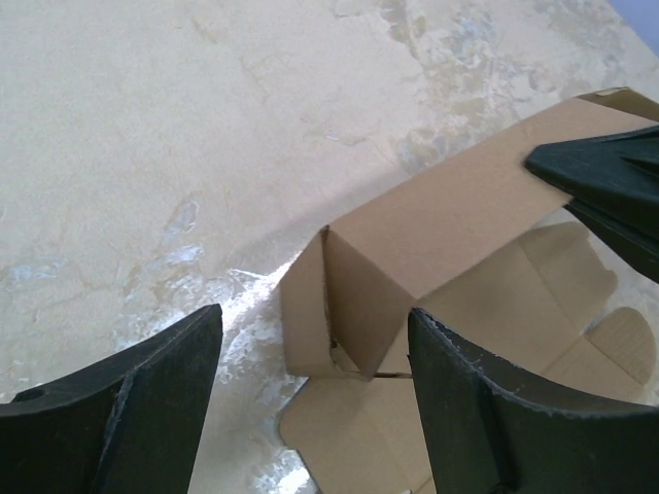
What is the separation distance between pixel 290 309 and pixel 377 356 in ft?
0.214

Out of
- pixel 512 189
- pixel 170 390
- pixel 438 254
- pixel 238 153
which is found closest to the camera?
pixel 170 390

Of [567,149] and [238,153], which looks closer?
[567,149]

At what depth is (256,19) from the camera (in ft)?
0.972

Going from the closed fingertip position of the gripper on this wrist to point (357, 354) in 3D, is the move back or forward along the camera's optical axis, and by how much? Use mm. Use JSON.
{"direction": "forward", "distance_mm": 19}

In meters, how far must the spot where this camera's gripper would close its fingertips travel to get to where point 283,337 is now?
0.085

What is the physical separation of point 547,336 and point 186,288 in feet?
0.804

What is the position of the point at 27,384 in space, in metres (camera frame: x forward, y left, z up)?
(0.186, 0.145, -0.063)

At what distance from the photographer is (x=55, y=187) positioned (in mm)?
217

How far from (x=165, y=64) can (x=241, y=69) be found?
0.049 m

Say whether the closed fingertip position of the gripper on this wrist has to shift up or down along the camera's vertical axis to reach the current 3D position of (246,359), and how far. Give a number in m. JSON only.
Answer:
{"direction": "down", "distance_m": 0.035}

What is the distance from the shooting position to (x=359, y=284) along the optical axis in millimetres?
153

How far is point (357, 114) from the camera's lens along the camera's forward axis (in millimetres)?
296

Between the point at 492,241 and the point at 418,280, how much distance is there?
0.122 ft

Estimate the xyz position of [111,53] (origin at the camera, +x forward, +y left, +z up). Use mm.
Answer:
(252, 143, 125)

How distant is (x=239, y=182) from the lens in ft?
0.823

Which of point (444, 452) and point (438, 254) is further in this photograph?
point (438, 254)

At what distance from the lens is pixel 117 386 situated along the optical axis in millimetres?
78

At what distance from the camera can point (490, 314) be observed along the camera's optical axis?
276 millimetres

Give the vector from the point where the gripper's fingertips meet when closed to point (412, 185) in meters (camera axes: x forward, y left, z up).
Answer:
(0.025, -0.041, 0.052)

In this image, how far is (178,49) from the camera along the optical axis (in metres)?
0.268

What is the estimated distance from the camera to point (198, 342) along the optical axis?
120 millimetres

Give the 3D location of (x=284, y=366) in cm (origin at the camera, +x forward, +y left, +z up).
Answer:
(22.4, 2.9, -6.5)

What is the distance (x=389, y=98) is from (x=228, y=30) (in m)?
0.128

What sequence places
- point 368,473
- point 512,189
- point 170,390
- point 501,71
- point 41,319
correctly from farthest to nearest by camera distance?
point 501,71, point 368,473, point 41,319, point 512,189, point 170,390

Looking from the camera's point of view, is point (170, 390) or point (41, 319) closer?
point (170, 390)

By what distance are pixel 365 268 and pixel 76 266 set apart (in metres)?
0.158
